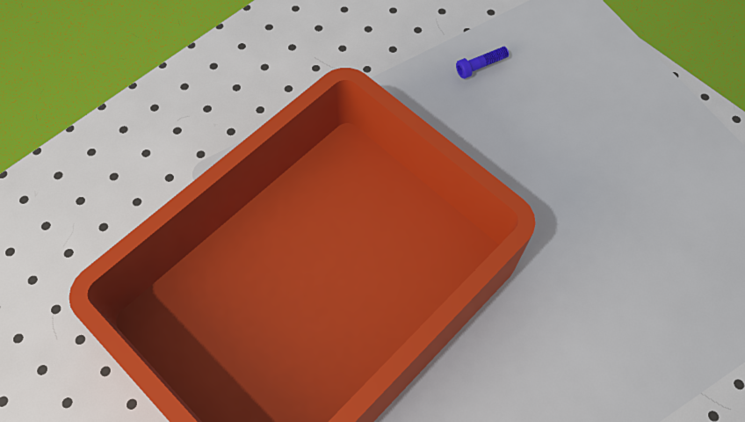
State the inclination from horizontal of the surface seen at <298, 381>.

0 degrees.

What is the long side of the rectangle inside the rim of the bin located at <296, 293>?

7.1 inches.

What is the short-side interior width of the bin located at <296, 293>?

5.1 inches.

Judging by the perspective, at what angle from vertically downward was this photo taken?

26 degrees.

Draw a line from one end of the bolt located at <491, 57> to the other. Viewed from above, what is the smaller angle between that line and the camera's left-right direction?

26 degrees.

